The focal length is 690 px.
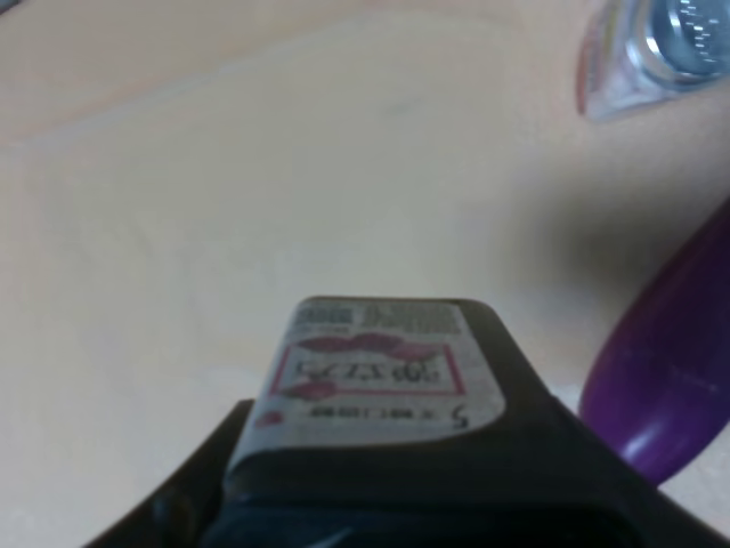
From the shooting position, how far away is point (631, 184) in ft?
0.86

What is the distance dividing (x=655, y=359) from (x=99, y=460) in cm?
23.8

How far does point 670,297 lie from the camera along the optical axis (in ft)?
0.81

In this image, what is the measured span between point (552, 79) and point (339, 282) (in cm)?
11.5

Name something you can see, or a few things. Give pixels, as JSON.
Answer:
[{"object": "box", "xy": [376, 394]}]

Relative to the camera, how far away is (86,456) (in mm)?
317

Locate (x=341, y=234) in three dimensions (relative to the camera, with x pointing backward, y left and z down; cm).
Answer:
(-27.9, 0.9, -1.4)

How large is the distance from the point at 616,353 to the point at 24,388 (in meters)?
0.26

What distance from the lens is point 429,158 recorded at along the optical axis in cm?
27.2

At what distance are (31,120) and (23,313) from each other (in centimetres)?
8.6

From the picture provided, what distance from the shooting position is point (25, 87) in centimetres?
30.9

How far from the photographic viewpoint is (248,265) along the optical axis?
288 millimetres

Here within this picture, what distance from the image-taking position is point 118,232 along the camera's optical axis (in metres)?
0.30

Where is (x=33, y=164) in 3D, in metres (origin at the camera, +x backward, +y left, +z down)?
(-0.308, 0.145, -0.046)

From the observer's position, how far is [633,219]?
26.5 cm
